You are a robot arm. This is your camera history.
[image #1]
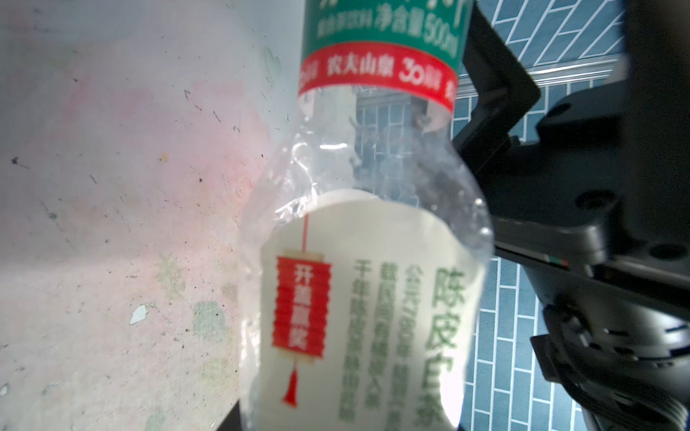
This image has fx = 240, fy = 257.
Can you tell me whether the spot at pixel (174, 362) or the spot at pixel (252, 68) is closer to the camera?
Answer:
The spot at pixel (174, 362), it seems.
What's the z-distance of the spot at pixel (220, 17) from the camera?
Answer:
The camera is 22.4 cm from the spot at pixel (220, 17).
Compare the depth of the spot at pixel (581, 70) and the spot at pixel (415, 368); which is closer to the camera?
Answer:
The spot at pixel (415, 368) is closer to the camera.
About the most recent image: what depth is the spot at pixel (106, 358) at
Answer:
It's 15.2 cm away.
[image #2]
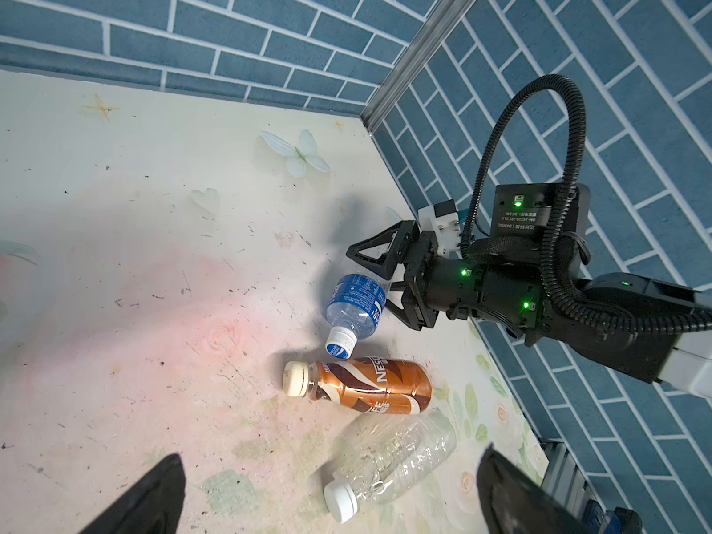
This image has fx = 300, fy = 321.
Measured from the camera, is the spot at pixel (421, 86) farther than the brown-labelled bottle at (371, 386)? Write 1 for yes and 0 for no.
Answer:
1
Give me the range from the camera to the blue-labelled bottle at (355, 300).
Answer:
That's 33.9 cm.
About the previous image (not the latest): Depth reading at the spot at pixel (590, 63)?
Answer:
About 53.7 cm from the camera.
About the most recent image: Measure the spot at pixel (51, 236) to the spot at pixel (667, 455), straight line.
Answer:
roughly 84.8 cm
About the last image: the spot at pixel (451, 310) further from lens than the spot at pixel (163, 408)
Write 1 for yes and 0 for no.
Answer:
1
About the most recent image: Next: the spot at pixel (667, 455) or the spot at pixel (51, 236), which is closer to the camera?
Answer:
The spot at pixel (51, 236).
